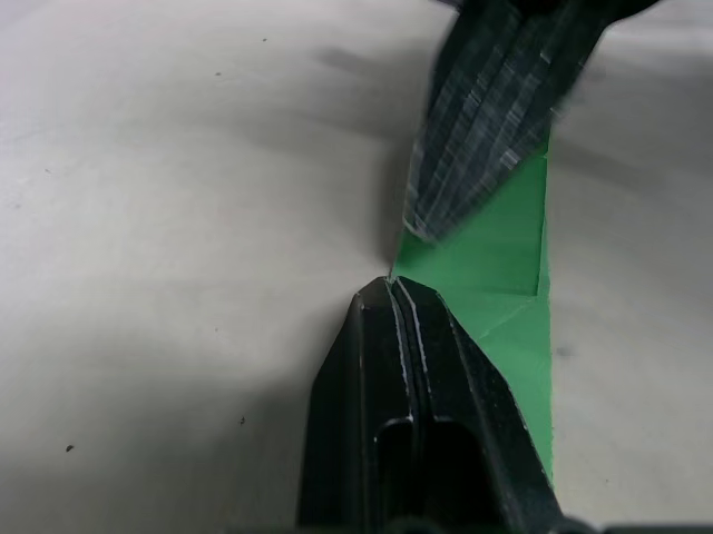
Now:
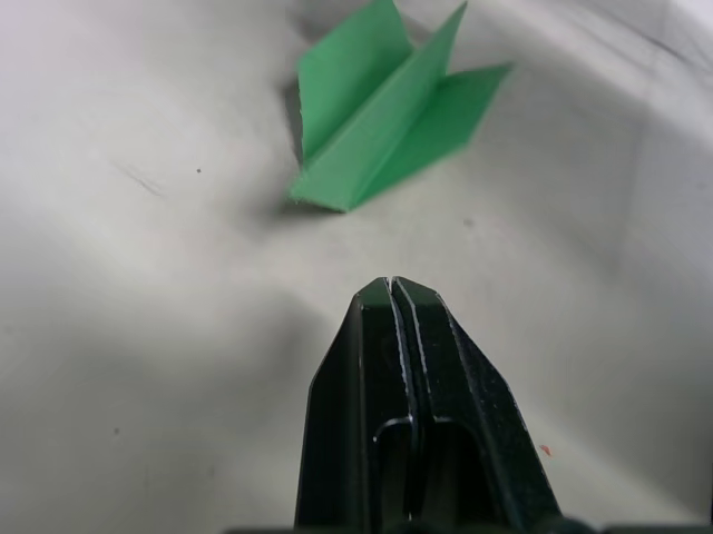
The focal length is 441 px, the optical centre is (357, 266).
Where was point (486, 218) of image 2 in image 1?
[575, 301]
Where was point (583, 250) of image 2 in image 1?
out of view
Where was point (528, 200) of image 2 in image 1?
[623, 241]
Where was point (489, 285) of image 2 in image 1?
[643, 440]
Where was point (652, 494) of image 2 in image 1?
out of view
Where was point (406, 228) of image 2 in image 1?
hidden
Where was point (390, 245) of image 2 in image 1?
hidden
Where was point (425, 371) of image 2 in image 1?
on the gripper
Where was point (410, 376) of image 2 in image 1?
on the gripper
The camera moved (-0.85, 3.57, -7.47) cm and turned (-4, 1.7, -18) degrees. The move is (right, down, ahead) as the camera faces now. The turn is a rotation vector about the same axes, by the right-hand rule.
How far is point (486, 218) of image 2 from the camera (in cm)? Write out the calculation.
Same point in image 1: (575, 301)
Lens distortion: small
Without the rotation = (575, 301) rotated by (4, -1.7, 18) degrees = (541, 333)
Parallax in y = 333 - 218 = 115 px
Pixels from centre = 333 - 266 = 67 px
Depth = (focal length · move down - pixels from centre · move ahead) / parallax = (441 · 3.57 - 67 · (-7.47)) / 115 = (1574.37 - (-500.49)) / 115 = 2074.86 / 115 = 18.0 cm
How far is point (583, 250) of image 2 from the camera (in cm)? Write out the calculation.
Same point in image 1: out of view, so can't triangulate
Depth ≈ 18.4 cm
